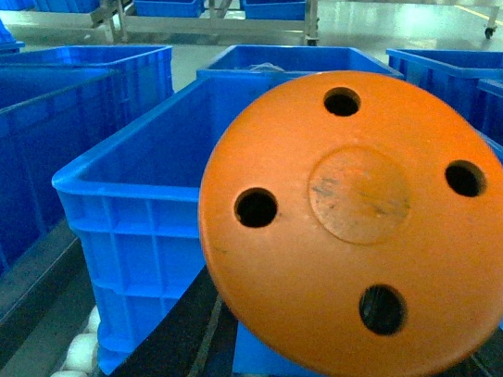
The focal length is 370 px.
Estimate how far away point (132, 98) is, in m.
0.792
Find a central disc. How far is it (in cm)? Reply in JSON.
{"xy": [358, 186], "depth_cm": 7.6}
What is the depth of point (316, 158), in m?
0.078
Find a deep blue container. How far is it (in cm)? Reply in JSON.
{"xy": [37, 117], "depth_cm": 42.8}
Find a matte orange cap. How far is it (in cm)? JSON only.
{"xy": [360, 215], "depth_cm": 7.4}
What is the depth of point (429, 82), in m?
0.782
